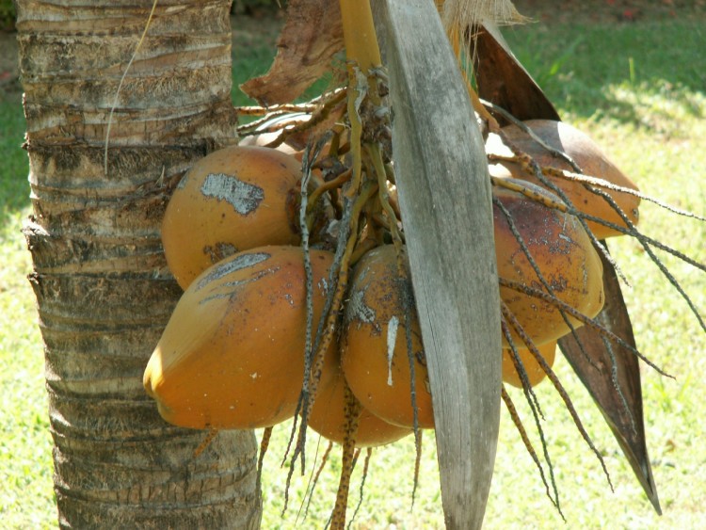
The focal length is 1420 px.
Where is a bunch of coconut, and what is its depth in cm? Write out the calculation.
Position in the image: (377, 314)
Endpoints: (163, 333), (633, 220)
Size in the image = √((633 − 163)² + (333 − 220)²) = 483 px
Real size ≈ 52.1 cm
Distance = focal length × real size / size in the image = 1420 × 52.1 / 483 = 153.2 cm
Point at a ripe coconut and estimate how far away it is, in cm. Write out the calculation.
Position in the image: (239, 341)
Endpoints: (177, 424), (312, 250)
Size in the image = √((312 − 177)² + (424 − 250)²) = 220 px
Real size ≈ 23.4 cm
Distance = focal length × real size / size in the image = 1420 × 23.4 / 220 = 151.0 cm
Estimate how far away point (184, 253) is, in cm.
165.5
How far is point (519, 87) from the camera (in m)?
1.948
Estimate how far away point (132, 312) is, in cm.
195.0
